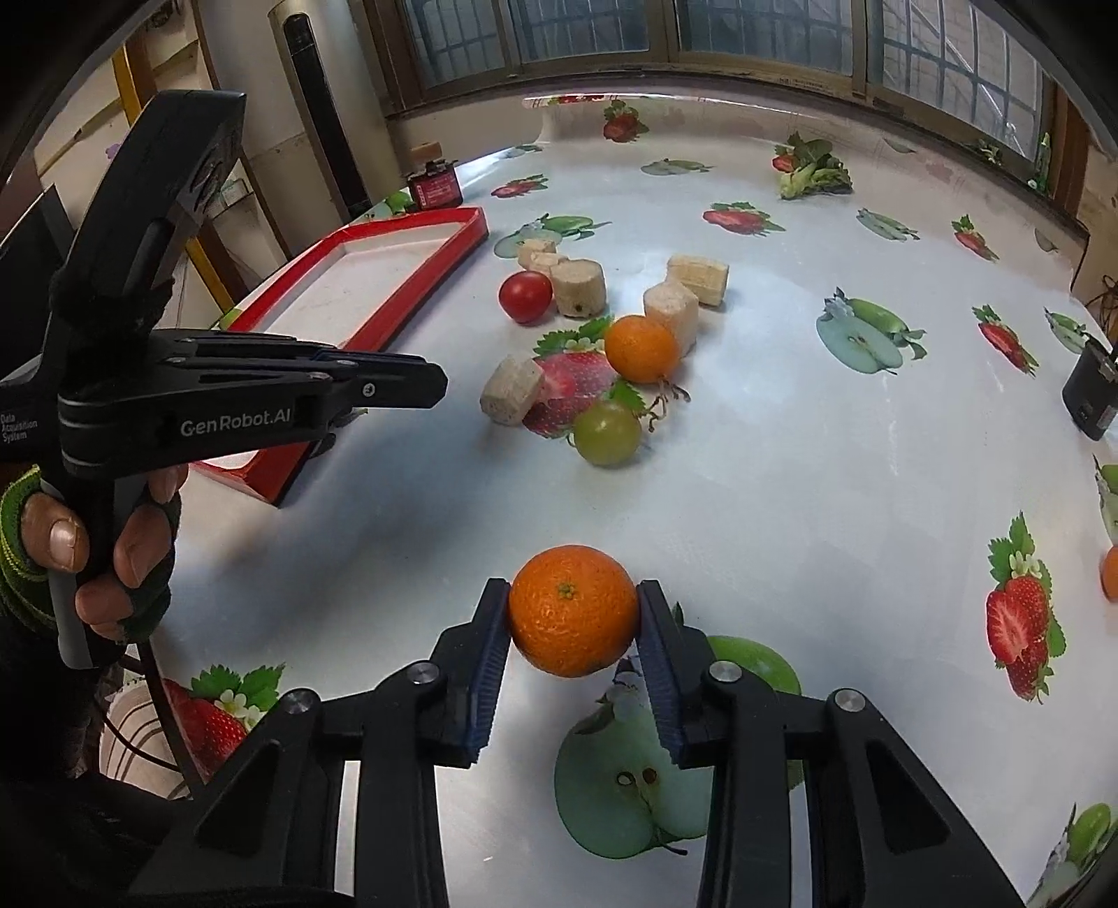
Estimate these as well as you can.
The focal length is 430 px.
1. How wide do my fingers need to spread to hold the small orange at pixel (572, 600)? Reply in plain English.
A grasp on the small orange at pixel (572, 600) requires a jaw opening of about 3.3 cm.
2. How far from the camera would you say the small orange at pixel (572, 600) is? Reply in plain English.
The distance between the lens and the small orange at pixel (572, 600) is 10.3 cm.
